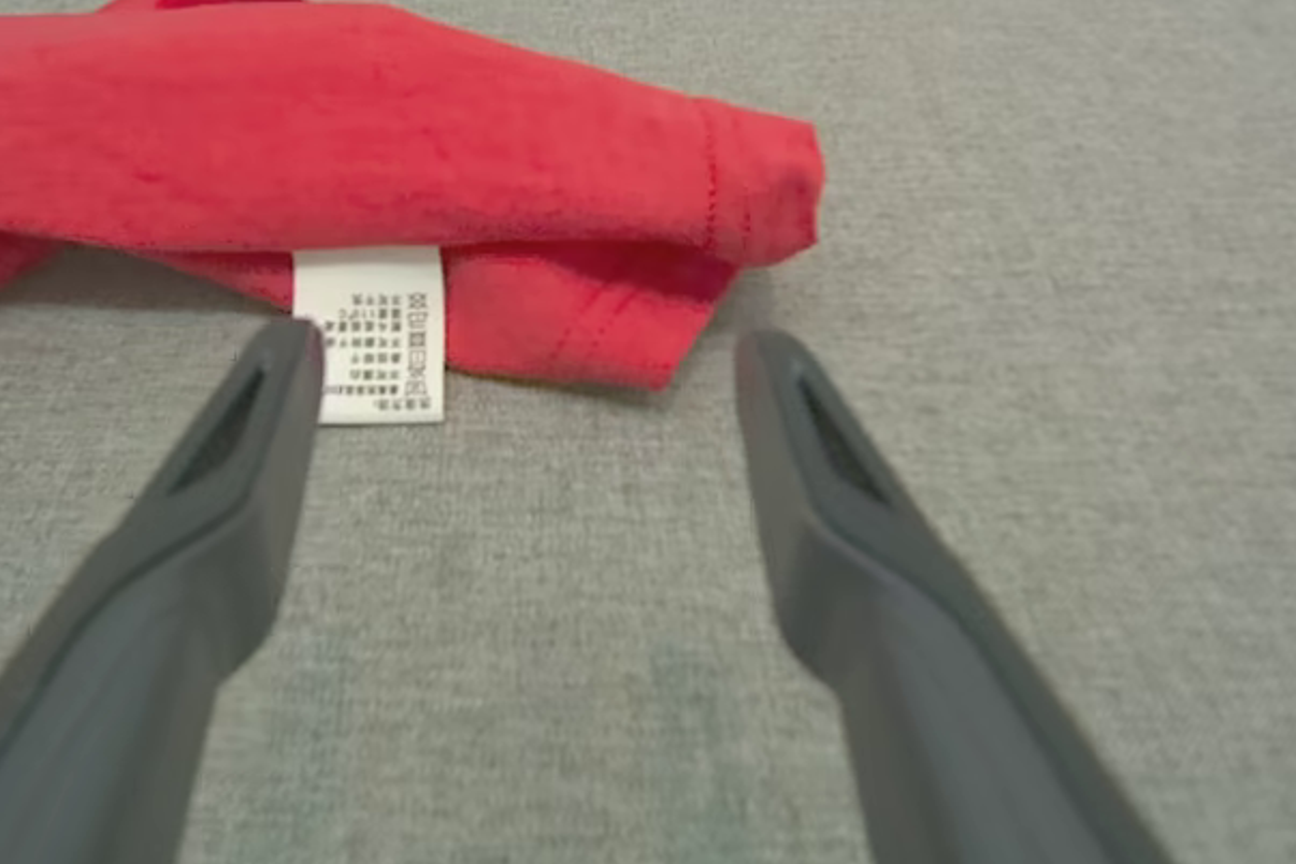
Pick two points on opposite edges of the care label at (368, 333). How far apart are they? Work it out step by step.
True span ≈ 3.1 cm
Edge pixels: (366, 248), (372, 426)
Span in the image = √((372 − 366)² + (426 − 248)²) = 178 px
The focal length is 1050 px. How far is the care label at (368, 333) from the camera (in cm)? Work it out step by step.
Depth = focal length × true span / span in the image = 1050 × 3.1 / 178 = 18.3 cm
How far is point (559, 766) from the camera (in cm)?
13.1
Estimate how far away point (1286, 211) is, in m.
0.20
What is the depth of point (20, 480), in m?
0.16
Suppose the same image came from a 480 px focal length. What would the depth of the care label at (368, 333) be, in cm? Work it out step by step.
Depth = focal length × true span / span in the image = 480 × 3.1 / 178 = 8.4 cm
